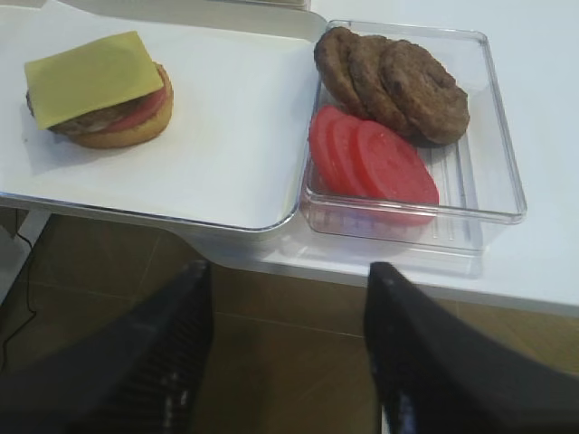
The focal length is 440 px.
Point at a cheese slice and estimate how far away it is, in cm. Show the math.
Pixel: (109, 71)
Edges: (30, 97), (150, 57)
Span in the image = sqrt((150 - 30)^2 + (97 - 57)^2) = 126 px
Physical span: about 9.0 cm
Distance from the camera = focal length * physical span / span in the image = 440 * 9.0 / 126 = 31.4 cm
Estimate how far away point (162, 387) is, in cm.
8.0
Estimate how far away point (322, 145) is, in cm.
29.3
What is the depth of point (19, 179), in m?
0.326
